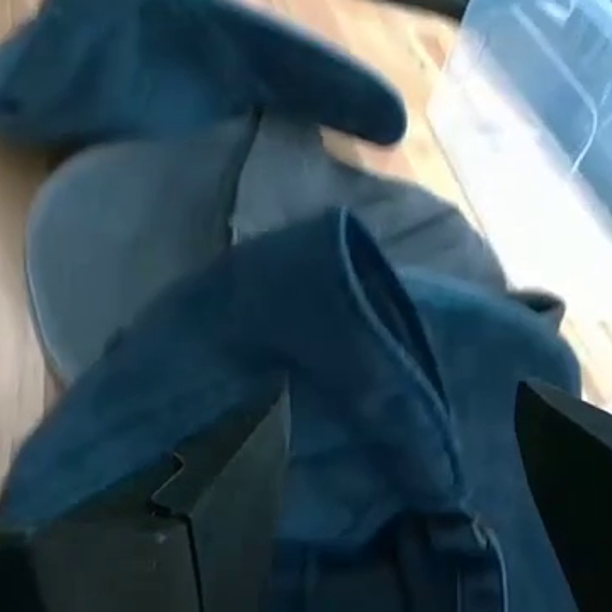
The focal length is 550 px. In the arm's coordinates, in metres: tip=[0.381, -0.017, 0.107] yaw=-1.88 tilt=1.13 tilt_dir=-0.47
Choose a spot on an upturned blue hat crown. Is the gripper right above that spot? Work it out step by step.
Upturned blue hat crown: at (351, 374)
Going straight down, the gripper lands at: (305, 549)
Gap right in the image ≈ -0.003 m
Gap up in the image ≈ 0.028 m
Image right, in the arm's axes = (cos(yaw), sin(yaw)) = (cos(-1.88), sin(-1.88)) = (-0.304, -0.953)
Image up, in the arm's axes = (-sin(yaw), cos(yaw)) = (0.953, -0.304)
Move = gap right × image right + gap up × image up = -0.003 × (-0.304, -0.953) + 0.028 × (0.953, -0.304) = (0.028, -0.006) m
Goal = tip + move = (0.381, -0.017) + (0.028, -0.006) = (0.409, -0.023) m
Distance to move = √(0.028² + (-0.006)²) = 0.029 m
Lined up (within 0.02 m)? 0.029 ≥ 0.02, so no
